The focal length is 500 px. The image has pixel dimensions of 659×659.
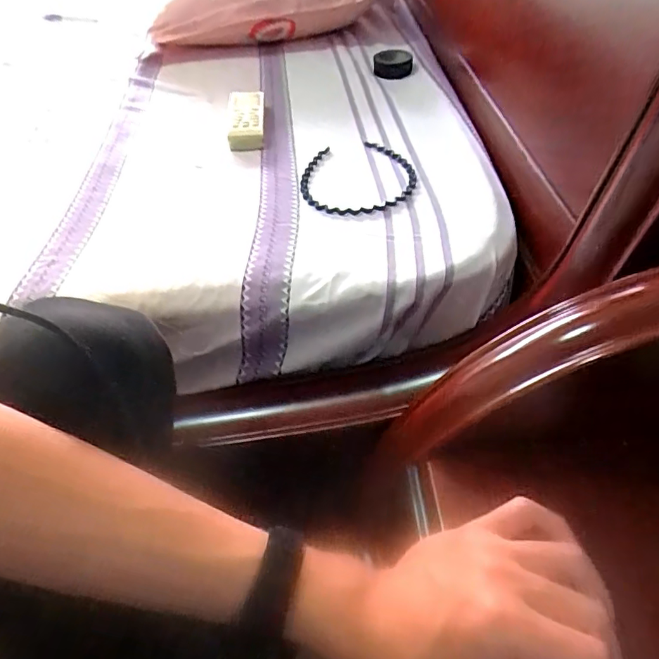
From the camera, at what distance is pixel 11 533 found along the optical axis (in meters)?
0.24

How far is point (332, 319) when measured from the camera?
0.43m

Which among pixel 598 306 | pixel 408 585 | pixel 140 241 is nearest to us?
pixel 408 585

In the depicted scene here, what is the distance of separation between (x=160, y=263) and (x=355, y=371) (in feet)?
1.33

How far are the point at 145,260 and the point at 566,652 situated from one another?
2.278 feet

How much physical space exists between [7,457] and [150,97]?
0.66 metres

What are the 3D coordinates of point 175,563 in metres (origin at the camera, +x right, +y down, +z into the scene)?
(-0.078, 0.119, 0.253)

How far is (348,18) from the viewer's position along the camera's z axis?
0.89 m

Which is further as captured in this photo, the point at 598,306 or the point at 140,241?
the point at 140,241

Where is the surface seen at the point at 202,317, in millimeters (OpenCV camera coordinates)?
(-108, -10, 424)

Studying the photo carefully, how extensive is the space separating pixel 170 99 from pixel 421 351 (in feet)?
1.79

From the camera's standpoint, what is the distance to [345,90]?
75.0cm

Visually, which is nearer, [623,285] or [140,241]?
[623,285]

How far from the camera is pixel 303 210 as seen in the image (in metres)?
0.51

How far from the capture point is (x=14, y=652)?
49.5cm

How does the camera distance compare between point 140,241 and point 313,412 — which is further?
point 140,241

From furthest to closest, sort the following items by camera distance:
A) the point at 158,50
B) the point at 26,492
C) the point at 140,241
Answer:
the point at 158,50 > the point at 140,241 > the point at 26,492

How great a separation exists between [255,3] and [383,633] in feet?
2.92

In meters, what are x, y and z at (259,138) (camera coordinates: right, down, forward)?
(-0.085, -0.231, 0.599)

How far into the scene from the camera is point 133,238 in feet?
2.39

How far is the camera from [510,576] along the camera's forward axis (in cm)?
24.4

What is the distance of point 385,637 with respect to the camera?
0.836 feet

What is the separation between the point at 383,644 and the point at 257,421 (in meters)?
0.24
